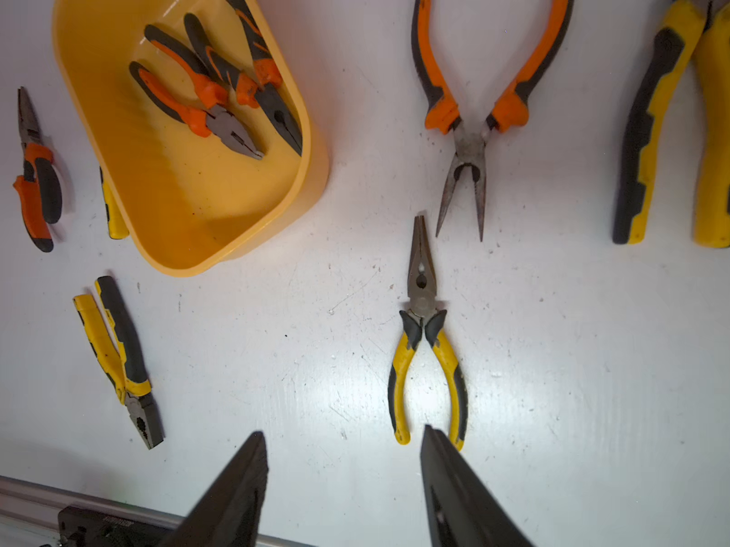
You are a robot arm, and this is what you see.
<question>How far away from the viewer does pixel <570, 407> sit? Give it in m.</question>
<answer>roughly 0.221m</answer>
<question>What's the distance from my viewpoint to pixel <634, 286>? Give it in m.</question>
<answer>roughly 0.206m</answer>
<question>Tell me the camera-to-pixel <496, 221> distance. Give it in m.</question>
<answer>roughly 0.224m</answer>
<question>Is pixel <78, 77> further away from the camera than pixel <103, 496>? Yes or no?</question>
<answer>no</answer>
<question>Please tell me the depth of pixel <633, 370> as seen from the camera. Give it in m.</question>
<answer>roughly 0.210m</answer>
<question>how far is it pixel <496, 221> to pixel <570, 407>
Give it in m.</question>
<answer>roughly 0.132m</answer>
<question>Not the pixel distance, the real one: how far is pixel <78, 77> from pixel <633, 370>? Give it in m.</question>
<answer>roughly 0.475m</answer>
